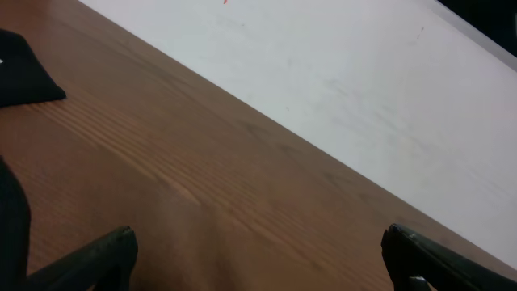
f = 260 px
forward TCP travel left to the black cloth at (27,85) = 23.7 cm.
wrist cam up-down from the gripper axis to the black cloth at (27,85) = 0.1 cm up.
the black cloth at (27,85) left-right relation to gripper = Left.
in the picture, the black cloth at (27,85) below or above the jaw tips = Above.
